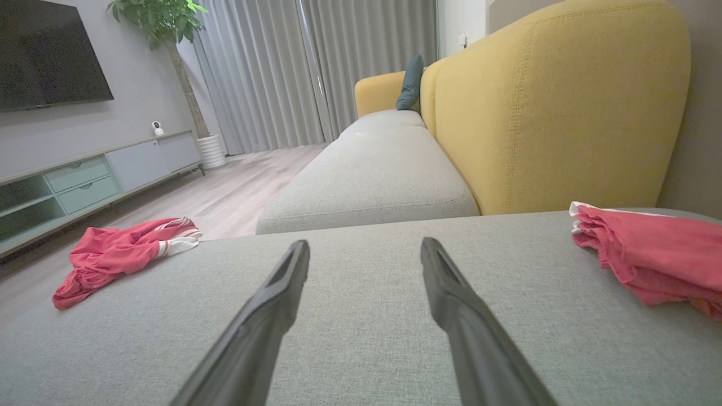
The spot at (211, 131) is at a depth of 366.9 centimetres.
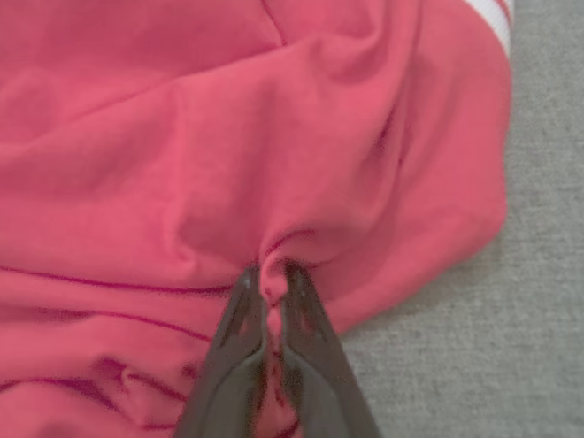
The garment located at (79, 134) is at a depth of 10.3 centimetres.
